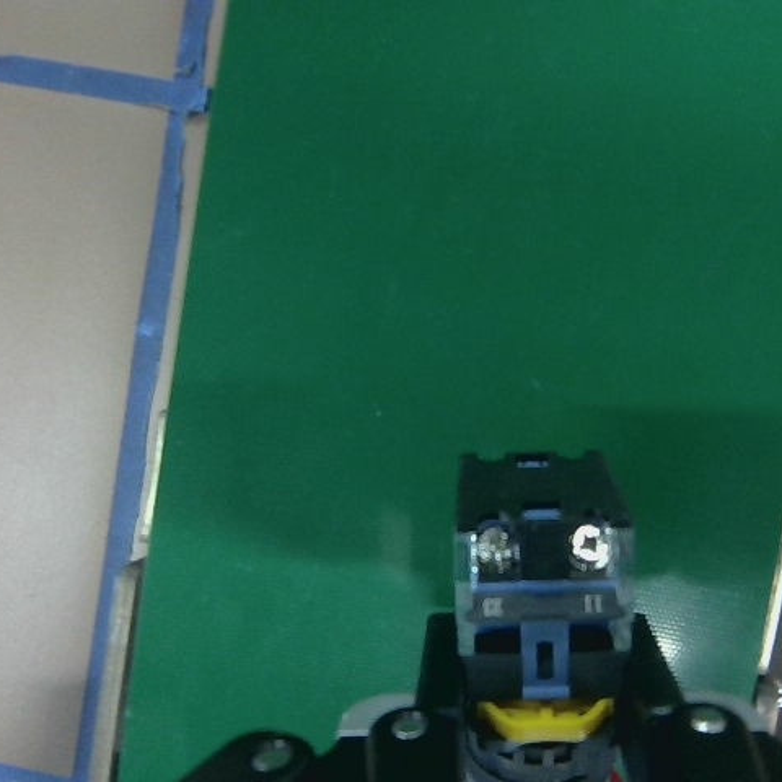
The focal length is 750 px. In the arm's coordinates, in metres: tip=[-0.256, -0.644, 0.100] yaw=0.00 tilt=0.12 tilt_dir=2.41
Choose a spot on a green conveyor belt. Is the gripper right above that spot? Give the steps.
Green conveyor belt: pixel (499, 227)
Where the gripper would land: (535, 664)
Gap right in the image ≈ -0.009 m
Gap up in the image ≈ 0.099 m
Image right, in the arm's axes = (cos(yaw), sin(yaw)) = (cos(0.00), sin(0.00)) = (1.000, 0.000)
Image up, in the arm's axes = (-sin(yaw), cos(yaw)) = (0.000, 1.000)
Move = gap right × image right + gap up × image up = -0.009 × (1.000, 0.000) + 0.099 × (0.000, 1.000) = (-0.009, 0.099) m
Target = tip + move = (-0.256, -0.644) + (-0.009, 0.099) = (-0.265, -0.545) m
Length of the move = √((-0.009)² + 0.099²) = 0.099 m
Lined up (within 0.02 m)? 0.099 ≥ 0.02, so no
